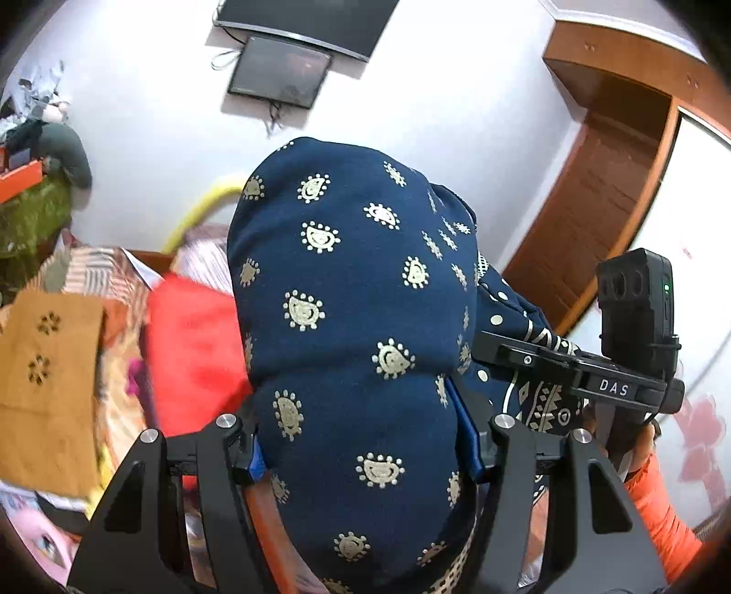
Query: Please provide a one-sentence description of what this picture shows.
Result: A gripper labelled "DAS" is positioned around a bundled navy blue fabric with cream paisley motifs, in a room with assorted fabrics, wall-mounted screens and wooden cabinetry.
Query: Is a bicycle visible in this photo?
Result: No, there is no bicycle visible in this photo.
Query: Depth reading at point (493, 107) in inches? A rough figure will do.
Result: approx. 52 inches
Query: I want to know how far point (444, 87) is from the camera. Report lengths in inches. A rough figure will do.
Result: approx. 46 inches
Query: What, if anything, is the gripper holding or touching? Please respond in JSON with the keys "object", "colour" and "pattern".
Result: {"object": "fabric", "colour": "navy blue", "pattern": "cream paisley motifs"}
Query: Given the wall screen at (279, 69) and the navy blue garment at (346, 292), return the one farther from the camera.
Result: the wall screen
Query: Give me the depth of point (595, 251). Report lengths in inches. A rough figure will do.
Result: approx. 58 inches
